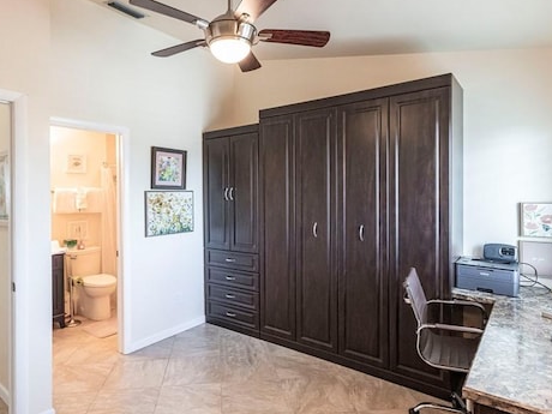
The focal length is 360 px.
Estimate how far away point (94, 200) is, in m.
4.727
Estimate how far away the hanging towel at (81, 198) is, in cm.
463.7
